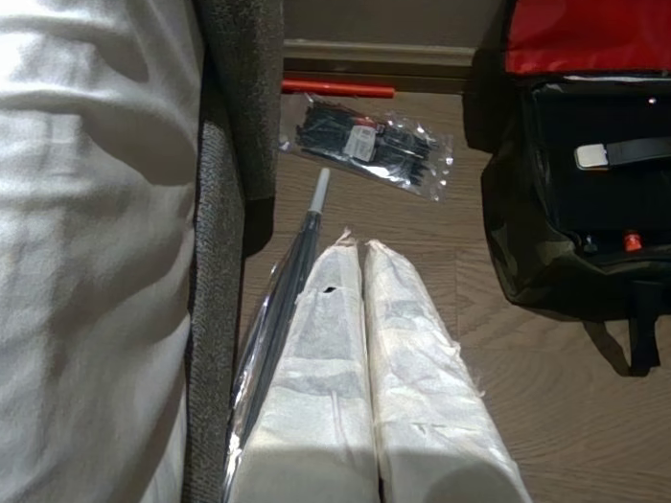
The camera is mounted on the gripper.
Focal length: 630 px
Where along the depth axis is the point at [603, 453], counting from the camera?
I'd say 71.4 cm.
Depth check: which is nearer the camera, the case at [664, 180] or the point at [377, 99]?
The case at [664, 180] is closest.
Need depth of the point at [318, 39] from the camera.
The point at [318, 39] sits about 84.0 cm away.
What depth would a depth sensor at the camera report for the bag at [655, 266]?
Maybe 66.0 cm.
